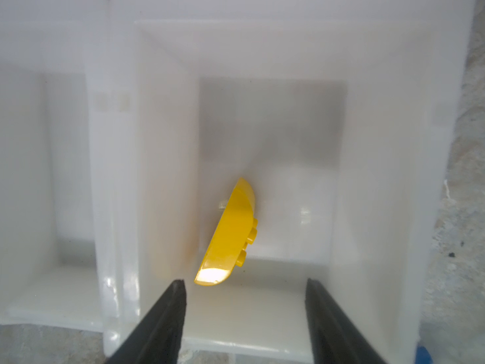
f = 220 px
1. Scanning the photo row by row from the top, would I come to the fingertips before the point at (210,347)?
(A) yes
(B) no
A
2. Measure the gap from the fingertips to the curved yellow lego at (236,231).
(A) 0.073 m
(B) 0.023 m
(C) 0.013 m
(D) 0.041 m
D
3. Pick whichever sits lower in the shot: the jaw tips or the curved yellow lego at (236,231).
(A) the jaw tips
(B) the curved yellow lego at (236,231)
A
